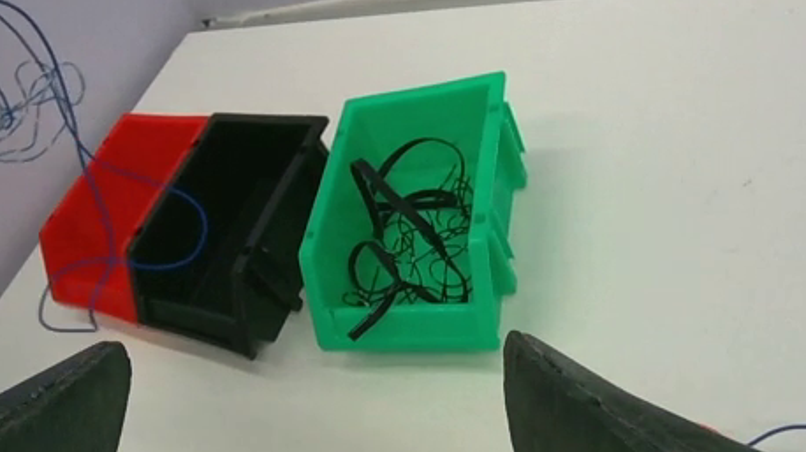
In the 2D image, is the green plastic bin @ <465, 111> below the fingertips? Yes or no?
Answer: no
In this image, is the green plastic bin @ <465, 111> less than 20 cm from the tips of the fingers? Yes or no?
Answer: no
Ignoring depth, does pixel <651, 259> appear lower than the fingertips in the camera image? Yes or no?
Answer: no
